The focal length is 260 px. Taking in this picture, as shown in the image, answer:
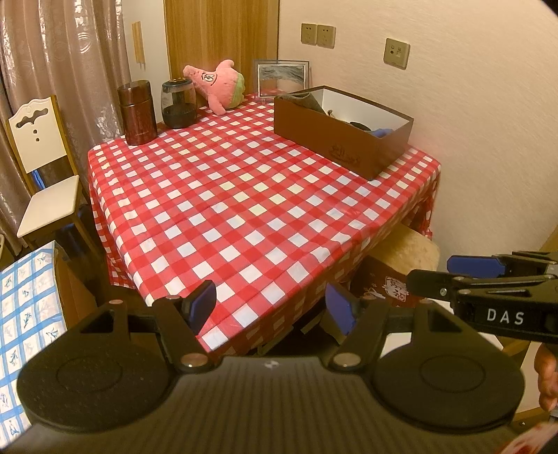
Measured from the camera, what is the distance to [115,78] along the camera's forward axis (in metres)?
1.242

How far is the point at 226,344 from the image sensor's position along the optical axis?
1.071 ft

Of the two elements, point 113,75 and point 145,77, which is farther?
point 113,75

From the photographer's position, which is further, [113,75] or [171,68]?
[113,75]

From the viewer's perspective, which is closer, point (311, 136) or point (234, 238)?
point (234, 238)

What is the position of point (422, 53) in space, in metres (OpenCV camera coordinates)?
(0.453, -0.503, 0.556)

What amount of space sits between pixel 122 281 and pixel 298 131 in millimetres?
967

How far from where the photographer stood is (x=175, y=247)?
0.440m

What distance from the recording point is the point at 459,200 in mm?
690

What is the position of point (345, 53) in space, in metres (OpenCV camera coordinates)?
(0.268, -0.603, 0.766)

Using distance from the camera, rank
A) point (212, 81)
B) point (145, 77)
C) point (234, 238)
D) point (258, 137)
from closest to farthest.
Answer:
point (234, 238) → point (258, 137) → point (212, 81) → point (145, 77)

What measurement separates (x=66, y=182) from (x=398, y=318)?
5.408 ft

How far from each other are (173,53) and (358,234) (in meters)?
0.828

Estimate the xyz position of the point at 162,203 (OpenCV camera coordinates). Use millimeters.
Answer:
(-233, -39, 524)

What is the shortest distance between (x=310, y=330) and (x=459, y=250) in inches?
27.16

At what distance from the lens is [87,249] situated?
1348 millimetres

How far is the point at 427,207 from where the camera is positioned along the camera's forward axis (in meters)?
0.767

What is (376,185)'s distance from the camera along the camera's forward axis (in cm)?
58.3

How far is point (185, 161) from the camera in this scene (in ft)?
2.130

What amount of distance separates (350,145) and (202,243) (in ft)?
1.322

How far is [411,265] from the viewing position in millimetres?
658

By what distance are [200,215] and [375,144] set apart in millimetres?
404

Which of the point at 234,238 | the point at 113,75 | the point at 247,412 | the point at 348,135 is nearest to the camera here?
the point at 247,412
